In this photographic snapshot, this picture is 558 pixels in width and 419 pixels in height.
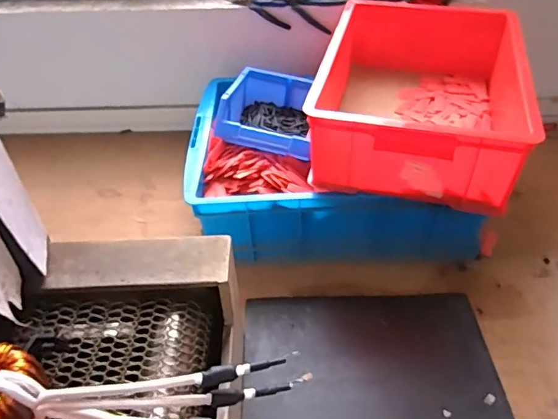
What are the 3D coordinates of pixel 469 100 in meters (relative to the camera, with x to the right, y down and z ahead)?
(0.345, -0.198, 0.852)

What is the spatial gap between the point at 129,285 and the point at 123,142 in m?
0.659

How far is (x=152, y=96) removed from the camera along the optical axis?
1092 millimetres

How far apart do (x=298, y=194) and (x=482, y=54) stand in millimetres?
451

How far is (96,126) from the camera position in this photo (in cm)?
111.2

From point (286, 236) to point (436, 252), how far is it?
25.1 cm

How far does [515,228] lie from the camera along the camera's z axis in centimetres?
86.5

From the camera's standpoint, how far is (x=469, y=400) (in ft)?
2.171

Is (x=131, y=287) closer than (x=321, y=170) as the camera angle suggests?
Yes

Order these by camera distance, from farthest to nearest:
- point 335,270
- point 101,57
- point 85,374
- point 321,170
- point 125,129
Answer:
point 125,129, point 101,57, point 335,270, point 321,170, point 85,374

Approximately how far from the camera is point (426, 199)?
2.300 ft

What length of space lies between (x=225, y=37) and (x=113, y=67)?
25.7 centimetres

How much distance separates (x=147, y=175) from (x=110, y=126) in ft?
0.597

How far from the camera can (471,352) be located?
0.703m

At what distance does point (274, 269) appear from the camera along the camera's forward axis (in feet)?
2.663

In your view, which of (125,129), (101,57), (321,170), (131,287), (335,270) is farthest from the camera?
(125,129)

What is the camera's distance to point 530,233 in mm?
857

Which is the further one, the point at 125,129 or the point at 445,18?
the point at 125,129

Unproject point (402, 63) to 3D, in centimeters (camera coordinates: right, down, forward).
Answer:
(24.4, -29.0, 92.9)

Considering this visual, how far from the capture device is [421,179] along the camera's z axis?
675mm

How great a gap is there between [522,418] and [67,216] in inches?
32.40

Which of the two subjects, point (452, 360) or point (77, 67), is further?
point (77, 67)

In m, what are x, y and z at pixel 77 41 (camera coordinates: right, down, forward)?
(-0.426, -0.357, 0.992)
